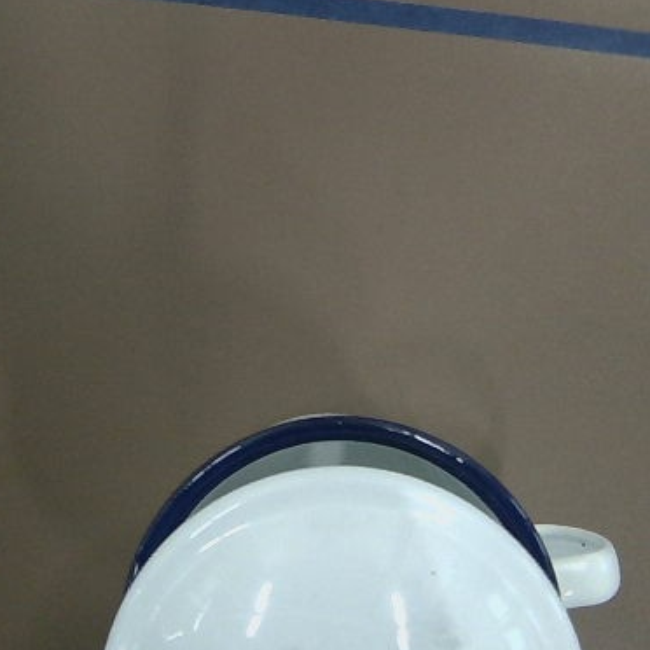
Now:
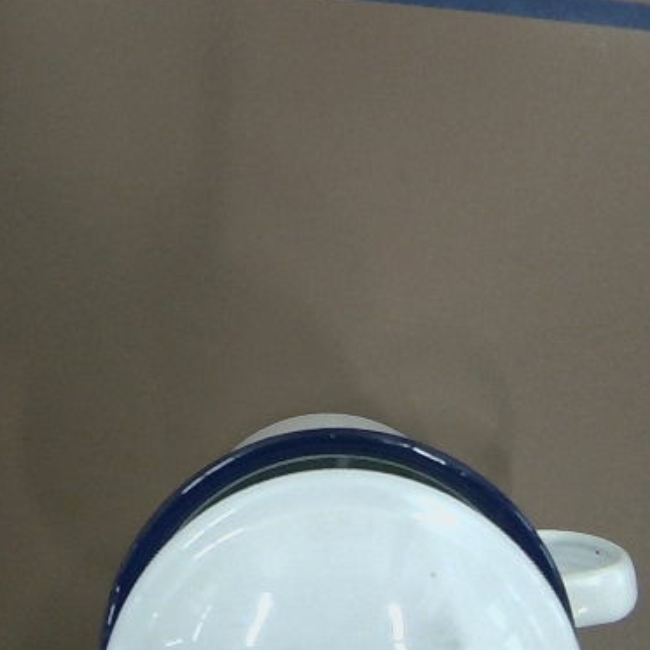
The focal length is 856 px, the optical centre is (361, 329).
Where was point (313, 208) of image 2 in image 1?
[315, 220]
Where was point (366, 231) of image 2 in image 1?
[364, 242]
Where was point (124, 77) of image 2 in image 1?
[135, 94]
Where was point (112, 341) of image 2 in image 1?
[122, 345]
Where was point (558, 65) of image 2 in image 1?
[546, 87]
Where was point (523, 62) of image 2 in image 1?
[513, 83]
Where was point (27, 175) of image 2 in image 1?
[40, 186]
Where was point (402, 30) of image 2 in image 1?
[400, 52]
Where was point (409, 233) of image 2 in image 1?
[406, 244]
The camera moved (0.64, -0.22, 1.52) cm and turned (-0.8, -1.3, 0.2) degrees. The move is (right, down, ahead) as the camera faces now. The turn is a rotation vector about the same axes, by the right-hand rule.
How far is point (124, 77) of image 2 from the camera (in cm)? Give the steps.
Same point in image 1: (135, 94)
Lens distortion: small
Corrected for the turn = (135, 94) rotated by (0.8, 1.3, -0.2) degrees = (154, 83)
Parallax in x = 154 - 124 = 30 px
Pixels from centre = 154 - 361 = -207 px
Depth = (focal length * move right - pixels from centre * move ahead) / parallax = (856 * 0.64 - (-207) * 1.52) / 30 = (547.84 - (-314.64)) / 30 = 862.48 / 30 = 28.7 cm
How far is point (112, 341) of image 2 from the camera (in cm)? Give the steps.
Same point in image 1: (122, 345)
Lens distortion: small
Corrected for the turn = (122, 345) rotated by (0.8, 1.3, -0.2) degrees = (143, 334)
Parallax in x = 143 - 112 = 31 px
Pixels from centre = 143 - 361 = -218 px
Depth = (focal length * move right - pixels from centre * move ahead) / parallax = (856 * 0.64 - (-218) * 1.52) / 31 = (547.84 - (-331.36)) / 31 = 879.2 / 31 = 28.4 cm
